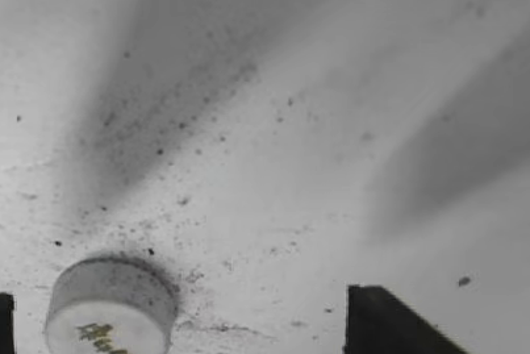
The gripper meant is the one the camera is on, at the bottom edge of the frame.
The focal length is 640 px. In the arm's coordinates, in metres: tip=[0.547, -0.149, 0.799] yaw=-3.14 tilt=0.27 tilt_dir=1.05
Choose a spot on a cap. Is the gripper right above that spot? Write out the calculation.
Cap: at (109, 317)
Where the gripper would land: (196, 250)
Gap right in the picture: about -0.018 m
Gap up in the picture: about -0.011 m
Picture right, in the arm's axes = (cos(yaw), sin(yaw)) = (cos(-3.14), sin(-3.14)) = (-1.000, -0.002)
Picture up, in the arm's axes = (-sin(yaw), cos(yaw)) = (0.002, -1.000)
Move = gap right * picture right + gap up * picture up = -0.018 * (-1.000, -0.002) + (-0.011) * (0.002, -1.000) = (0.018, 0.011) m
Goal = tip + move = (0.547, -0.149) + (0.018, 0.011) = (0.565, -0.138) m
Length of the move = sqrt(0.018^2 + 0.011^2) = 0.021 m
Lined up (within 0.02 m)? 0.021 >= 0.02, so no
